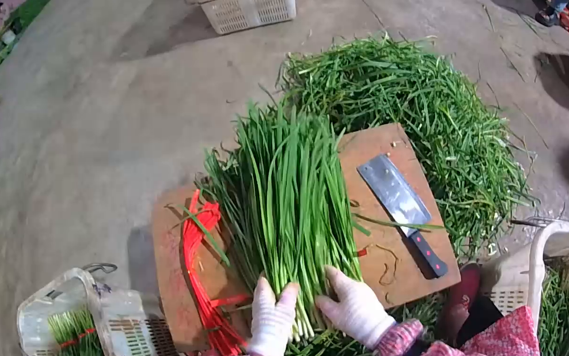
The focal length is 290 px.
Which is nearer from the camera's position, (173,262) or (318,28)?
(173,262)

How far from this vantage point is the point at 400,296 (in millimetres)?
476

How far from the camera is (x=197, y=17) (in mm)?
1382

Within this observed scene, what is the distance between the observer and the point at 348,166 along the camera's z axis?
0.59 m

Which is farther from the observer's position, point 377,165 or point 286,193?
point 377,165

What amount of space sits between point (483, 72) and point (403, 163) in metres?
0.84

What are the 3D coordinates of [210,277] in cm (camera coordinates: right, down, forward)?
(-15.6, 20.1, 56.3)

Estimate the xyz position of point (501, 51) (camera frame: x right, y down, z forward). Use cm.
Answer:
(101.1, -65.0, 101.6)

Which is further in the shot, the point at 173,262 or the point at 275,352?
the point at 173,262

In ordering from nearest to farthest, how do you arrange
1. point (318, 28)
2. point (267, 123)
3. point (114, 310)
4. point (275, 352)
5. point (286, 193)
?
point (275, 352) → point (286, 193) → point (267, 123) → point (114, 310) → point (318, 28)

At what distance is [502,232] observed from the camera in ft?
2.40

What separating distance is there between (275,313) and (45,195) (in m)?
1.24

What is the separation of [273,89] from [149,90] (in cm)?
62.8

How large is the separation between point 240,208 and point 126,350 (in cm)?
46.6

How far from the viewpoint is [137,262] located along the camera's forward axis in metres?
0.93

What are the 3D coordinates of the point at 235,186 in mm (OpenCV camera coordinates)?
(-99, 17, 588)

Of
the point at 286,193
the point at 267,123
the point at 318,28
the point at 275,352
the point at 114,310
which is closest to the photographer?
the point at 275,352

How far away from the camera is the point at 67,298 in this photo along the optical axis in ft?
2.48

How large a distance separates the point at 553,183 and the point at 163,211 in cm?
128.4

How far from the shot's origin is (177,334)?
522 mm

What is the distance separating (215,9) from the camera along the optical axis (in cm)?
113.9

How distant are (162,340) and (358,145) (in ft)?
2.48

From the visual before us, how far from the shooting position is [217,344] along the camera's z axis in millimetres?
491
